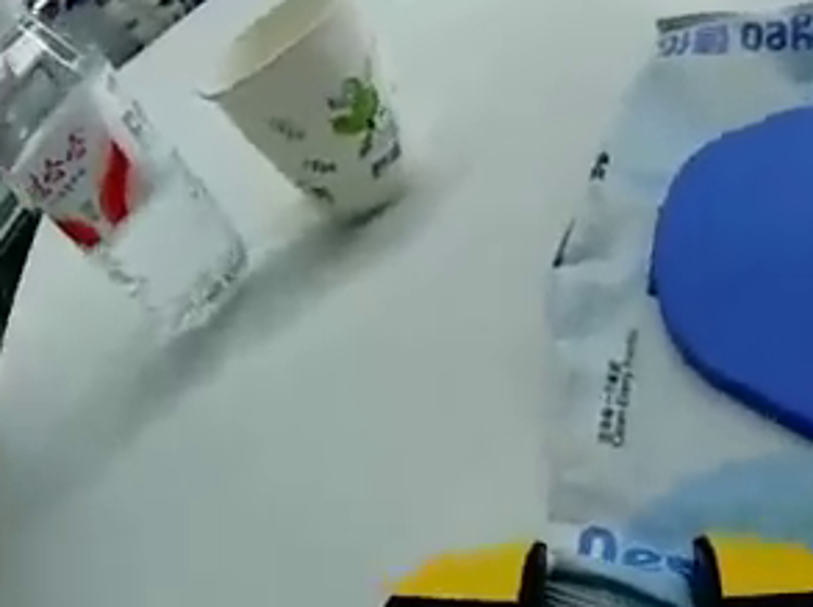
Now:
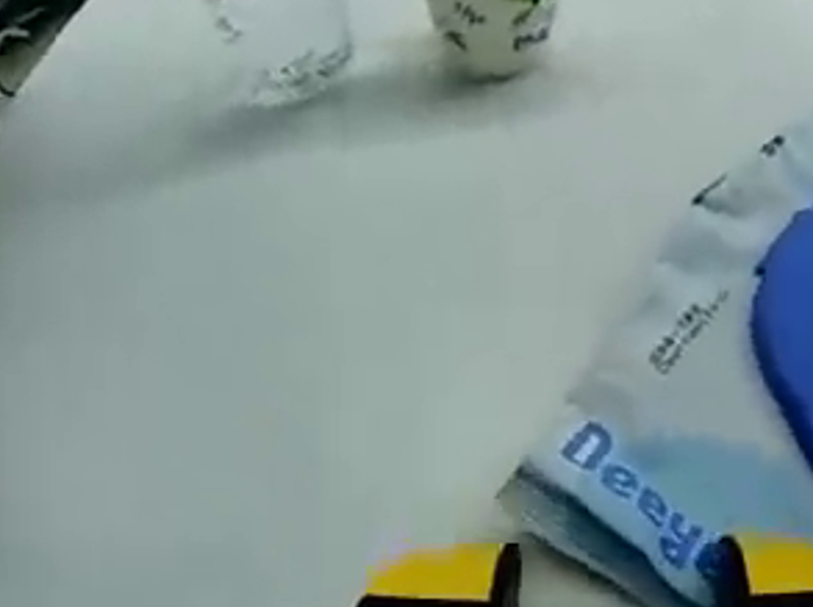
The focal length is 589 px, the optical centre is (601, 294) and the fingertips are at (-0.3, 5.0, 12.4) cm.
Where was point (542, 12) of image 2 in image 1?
[383, 132]
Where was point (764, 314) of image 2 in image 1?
[679, 329]
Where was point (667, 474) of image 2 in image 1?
[680, 531]
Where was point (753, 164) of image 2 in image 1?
[591, 195]
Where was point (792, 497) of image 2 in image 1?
[800, 481]
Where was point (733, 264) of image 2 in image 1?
[625, 301]
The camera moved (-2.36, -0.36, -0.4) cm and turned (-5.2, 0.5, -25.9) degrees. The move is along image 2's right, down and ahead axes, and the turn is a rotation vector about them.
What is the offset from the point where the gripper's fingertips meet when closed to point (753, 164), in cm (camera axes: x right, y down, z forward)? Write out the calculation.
In image 1: (591, 195)
Lens distortion: too large to triangulate
Depth ≈ 18.2 cm
Right of the camera ≈ 4.9 cm
Down from the camera ≈ -4.2 cm
Offset = (right, down, depth) - fingertips = (4.9, -4.2, 18.2) - (-0.3, 5.0, 12.4) = (5.2, -9.2, 5.8) cm
Would closing now pinch that exact spot? no
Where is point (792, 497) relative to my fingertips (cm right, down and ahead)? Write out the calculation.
In image 1: (800, 481)
Lens distortion: too large to triangulate
Depth ≈ 13.1 cm
Right of the camera ≈ 4.6 cm
Down from the camera ≈ 4.9 cm
Offset = (right, down, depth) - fingertips = (4.6, 4.9, 13.1) - (-0.3, 5.0, 12.4) = (4.9, -0.1, 0.7) cm
Would closing now pinch that exact spot? maybe
